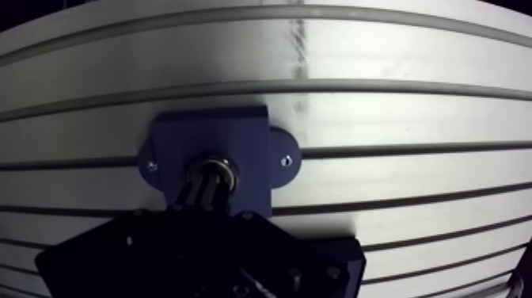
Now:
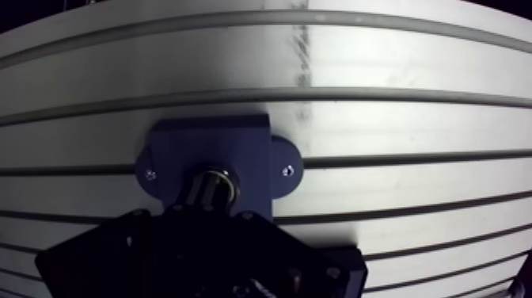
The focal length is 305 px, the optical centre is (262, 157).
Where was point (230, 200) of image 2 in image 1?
[230, 189]
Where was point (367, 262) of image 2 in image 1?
[366, 253]
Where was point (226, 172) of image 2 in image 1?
[225, 161]
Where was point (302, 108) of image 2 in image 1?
[299, 100]
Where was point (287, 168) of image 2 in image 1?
[286, 158]
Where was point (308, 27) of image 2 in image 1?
[304, 21]
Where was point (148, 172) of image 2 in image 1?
[150, 164]
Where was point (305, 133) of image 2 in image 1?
[302, 124]
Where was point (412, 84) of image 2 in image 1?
[407, 76]
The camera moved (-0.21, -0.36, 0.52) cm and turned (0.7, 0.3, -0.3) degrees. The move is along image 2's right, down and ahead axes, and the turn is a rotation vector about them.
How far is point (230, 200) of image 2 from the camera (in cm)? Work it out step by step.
Same point in image 1: (230, 189)
Lens distortion: small
With the camera's turn undone = (230, 189) rotated by (-0.7, -0.3, 0.3) degrees = (228, 193)
Parallax in y = 193 - 200 = -7 px, too small to triangulate
Estimated depth ≈ 18.5 cm
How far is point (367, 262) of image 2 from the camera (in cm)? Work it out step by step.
Same point in image 1: (366, 253)
Lens distortion: too large to triangulate
Estimated depth ≈ 26.0 cm
